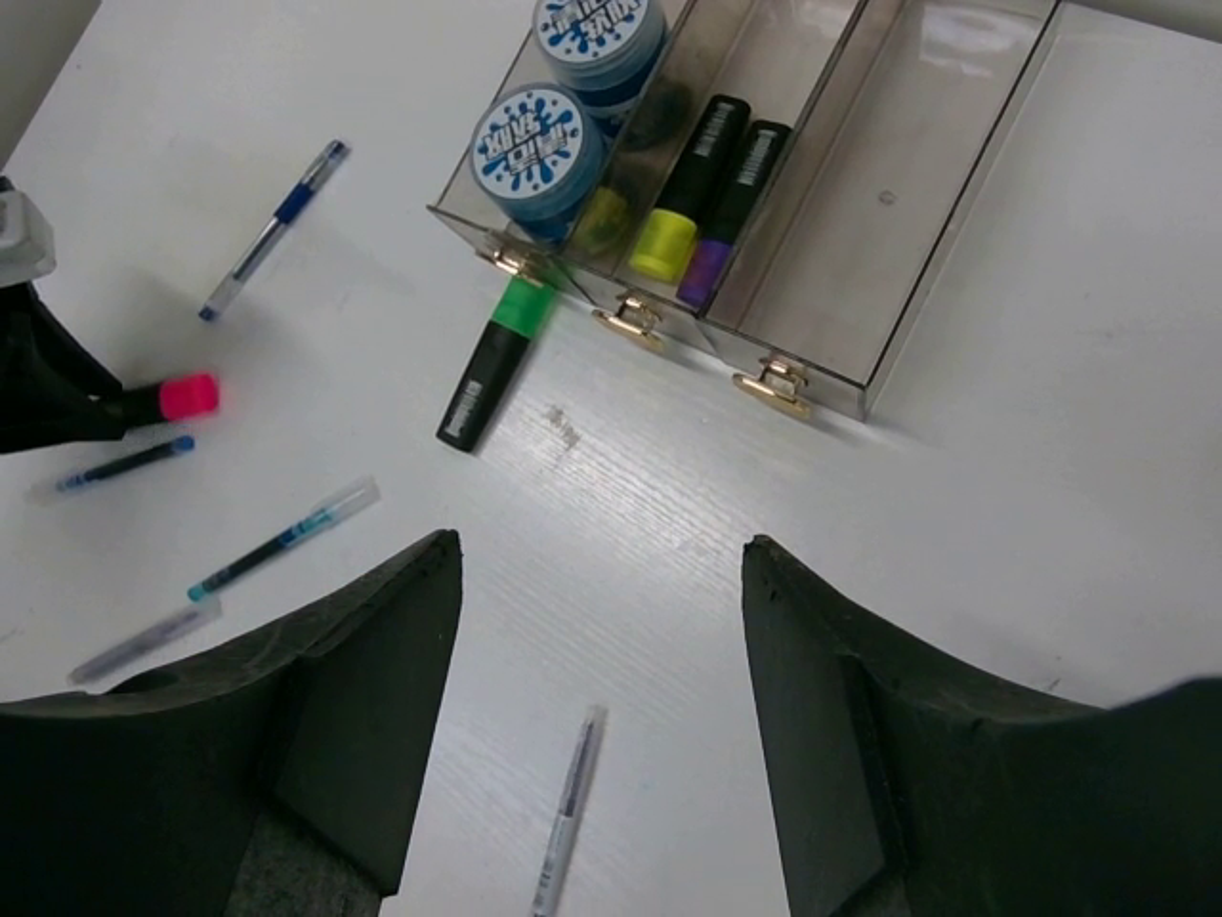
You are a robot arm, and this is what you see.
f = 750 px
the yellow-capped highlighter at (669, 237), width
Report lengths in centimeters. 2.6 cm
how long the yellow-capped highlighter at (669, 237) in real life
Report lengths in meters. 0.108 m
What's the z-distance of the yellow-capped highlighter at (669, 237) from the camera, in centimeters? 39.2 cm
